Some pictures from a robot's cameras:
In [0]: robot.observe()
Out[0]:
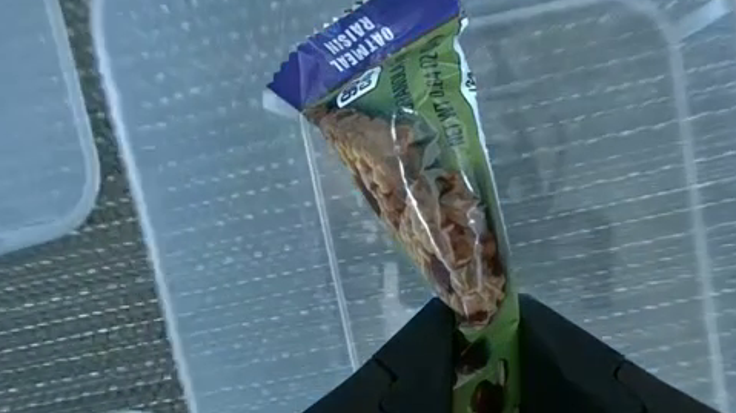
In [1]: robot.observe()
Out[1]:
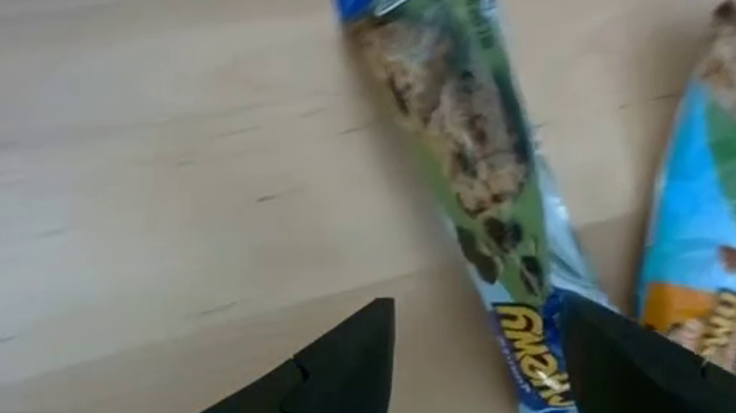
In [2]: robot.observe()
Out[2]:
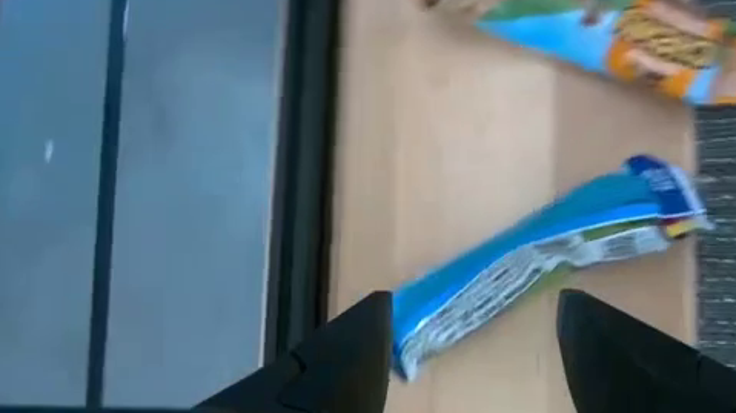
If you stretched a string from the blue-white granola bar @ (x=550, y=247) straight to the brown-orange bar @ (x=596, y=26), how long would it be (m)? Around 0.082 m, point to point.
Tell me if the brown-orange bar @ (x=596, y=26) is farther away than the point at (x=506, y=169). no
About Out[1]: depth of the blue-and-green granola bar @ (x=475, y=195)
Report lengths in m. Maybe 0.110 m.
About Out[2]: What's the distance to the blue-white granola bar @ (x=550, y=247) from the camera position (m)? Roughly 0.168 m.
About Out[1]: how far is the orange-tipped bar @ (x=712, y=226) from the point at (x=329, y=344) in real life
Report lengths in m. My estimate is 0.107 m.
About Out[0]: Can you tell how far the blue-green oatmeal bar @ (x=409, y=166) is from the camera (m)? 0.094 m.
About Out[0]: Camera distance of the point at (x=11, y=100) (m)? That's 0.181 m.
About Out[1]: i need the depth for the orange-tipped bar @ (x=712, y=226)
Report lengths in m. The camera is 0.122 m from the orange-tipped bar @ (x=712, y=226).
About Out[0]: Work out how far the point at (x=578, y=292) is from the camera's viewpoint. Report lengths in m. Roughly 0.158 m from the viewpoint.
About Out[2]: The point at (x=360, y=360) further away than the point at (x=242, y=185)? no
